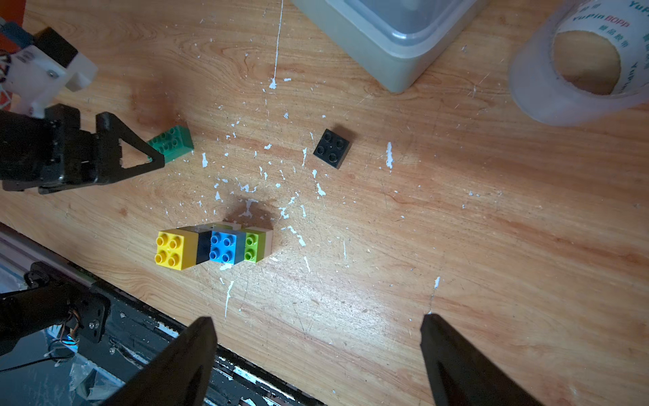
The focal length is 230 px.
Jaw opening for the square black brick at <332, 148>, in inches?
1.3 inches
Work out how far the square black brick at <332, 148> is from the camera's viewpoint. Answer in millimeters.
259 millimeters
